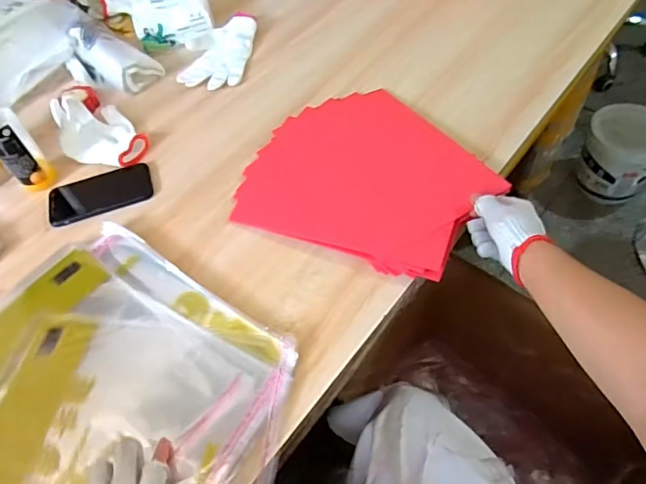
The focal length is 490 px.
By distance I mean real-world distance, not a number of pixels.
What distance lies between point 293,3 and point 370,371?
82.0cm

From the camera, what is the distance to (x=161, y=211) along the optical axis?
0.70 meters

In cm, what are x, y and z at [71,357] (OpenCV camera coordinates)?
(-29.2, 13.4, 56.9)

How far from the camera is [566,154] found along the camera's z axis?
171.1 cm

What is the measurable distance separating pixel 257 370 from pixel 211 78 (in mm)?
550

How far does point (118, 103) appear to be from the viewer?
852 millimetres

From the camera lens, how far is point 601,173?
1524 millimetres

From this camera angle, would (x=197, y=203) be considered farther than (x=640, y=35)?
No

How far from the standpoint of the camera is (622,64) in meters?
1.89

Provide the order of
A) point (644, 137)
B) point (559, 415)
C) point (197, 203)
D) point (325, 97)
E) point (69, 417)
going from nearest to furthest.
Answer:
point (69, 417) → point (197, 203) → point (325, 97) → point (559, 415) → point (644, 137)

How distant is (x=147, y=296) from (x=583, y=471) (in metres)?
1.08

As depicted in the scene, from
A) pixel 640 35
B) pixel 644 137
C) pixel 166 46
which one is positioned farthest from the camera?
pixel 640 35

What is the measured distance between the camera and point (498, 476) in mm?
573

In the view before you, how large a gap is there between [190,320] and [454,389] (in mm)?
932

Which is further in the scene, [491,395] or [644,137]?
[644,137]

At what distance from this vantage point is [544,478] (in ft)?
3.67

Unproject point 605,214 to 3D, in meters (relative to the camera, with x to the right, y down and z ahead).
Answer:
(0.897, -0.088, 1.560)

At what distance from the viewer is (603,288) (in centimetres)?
43.3

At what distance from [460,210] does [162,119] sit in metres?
0.51

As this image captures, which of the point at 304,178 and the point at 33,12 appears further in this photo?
the point at 33,12

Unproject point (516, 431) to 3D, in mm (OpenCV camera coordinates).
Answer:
(459, 448, 1161)

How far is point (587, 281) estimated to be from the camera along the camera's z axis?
0.44 meters

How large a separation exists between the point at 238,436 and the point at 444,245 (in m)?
0.33
